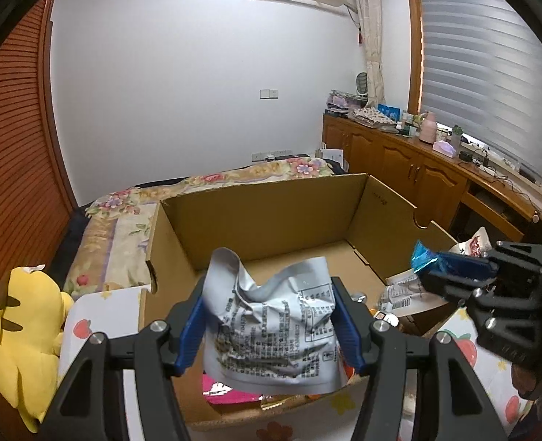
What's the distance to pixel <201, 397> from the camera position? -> 14.2 centimeters
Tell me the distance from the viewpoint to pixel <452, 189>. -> 101.1 centimeters
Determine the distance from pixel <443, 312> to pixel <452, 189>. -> 124.8 centimeters
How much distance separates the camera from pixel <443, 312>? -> 18.4 centimeters
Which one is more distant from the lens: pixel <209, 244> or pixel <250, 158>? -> pixel <250, 158>
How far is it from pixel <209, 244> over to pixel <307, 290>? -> 22.6 centimeters
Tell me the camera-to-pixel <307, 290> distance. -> 9.7 centimeters
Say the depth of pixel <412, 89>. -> 140.2 centimeters
